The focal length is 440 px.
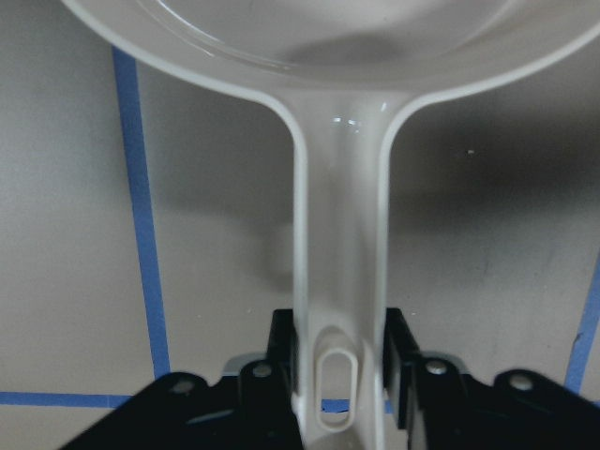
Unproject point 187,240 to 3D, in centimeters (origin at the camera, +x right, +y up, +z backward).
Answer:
(-6.1, -0.8, -22.3)

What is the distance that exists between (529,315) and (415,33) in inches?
6.25

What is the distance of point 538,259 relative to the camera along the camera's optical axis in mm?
226

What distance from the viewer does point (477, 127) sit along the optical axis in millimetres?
203

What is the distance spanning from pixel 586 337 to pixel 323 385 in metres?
0.148

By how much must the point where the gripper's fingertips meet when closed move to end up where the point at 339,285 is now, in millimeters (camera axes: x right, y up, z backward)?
(0, 16, -2)

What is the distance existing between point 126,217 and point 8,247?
0.065 m

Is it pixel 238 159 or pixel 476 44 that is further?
pixel 238 159

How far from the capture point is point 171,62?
0.462ft

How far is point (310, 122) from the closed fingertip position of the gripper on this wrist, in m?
0.077

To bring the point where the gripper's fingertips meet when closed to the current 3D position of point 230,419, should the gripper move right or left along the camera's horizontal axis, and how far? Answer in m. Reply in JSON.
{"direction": "left", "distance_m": 0.026}

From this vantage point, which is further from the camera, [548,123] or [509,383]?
[548,123]

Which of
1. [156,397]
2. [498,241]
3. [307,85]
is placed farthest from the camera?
[498,241]

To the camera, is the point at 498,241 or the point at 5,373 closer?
the point at 498,241

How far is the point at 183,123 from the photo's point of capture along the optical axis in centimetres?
20.3

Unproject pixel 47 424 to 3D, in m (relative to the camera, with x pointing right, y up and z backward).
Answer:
(-0.158, -0.122, -0.264)

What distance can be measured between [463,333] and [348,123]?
14.5 centimetres

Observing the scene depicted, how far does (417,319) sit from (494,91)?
0.121 m

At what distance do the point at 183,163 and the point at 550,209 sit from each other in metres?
0.181

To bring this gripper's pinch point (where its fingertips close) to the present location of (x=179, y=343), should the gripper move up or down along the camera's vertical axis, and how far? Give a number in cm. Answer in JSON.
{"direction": "down", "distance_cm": 2.8}

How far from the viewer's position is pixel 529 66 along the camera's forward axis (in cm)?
14.0

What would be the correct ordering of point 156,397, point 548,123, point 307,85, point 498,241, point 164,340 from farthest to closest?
point 164,340
point 498,241
point 548,123
point 307,85
point 156,397

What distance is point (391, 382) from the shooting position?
0.463ft

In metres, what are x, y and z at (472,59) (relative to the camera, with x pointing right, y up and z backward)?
(0.067, 0.067, -0.178)

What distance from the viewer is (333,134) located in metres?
0.162

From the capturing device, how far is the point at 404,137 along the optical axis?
205 mm

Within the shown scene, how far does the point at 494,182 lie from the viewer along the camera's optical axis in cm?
21.2
